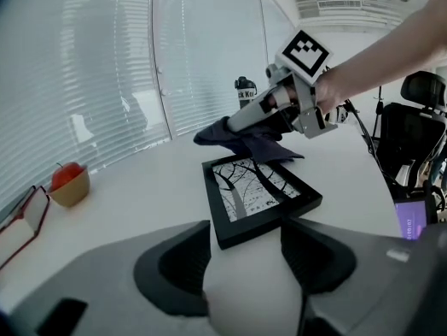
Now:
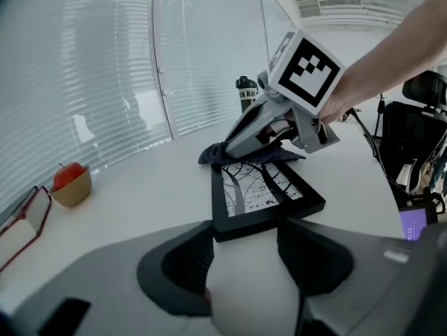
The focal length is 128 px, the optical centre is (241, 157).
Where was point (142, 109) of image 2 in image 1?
[141, 109]
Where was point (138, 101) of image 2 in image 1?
[137, 101]
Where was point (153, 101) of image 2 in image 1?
[151, 101]
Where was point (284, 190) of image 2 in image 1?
[281, 189]
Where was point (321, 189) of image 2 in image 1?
[317, 186]
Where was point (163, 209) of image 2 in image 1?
[160, 209]
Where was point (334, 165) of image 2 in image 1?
[333, 165]
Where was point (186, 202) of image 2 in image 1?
[184, 202]
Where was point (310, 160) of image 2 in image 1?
[308, 160]
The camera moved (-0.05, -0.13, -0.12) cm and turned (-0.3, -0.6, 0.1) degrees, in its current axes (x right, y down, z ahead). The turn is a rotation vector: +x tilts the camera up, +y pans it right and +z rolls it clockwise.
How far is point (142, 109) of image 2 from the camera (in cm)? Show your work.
Same point in image 1: (141, 109)
Lens distortion: too large to triangulate
Depth by eye ≈ 40.9 cm
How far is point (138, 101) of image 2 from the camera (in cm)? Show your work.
Same point in image 1: (137, 101)
Lens distortion: too large to triangulate
Depth by eye ≈ 38.8 cm
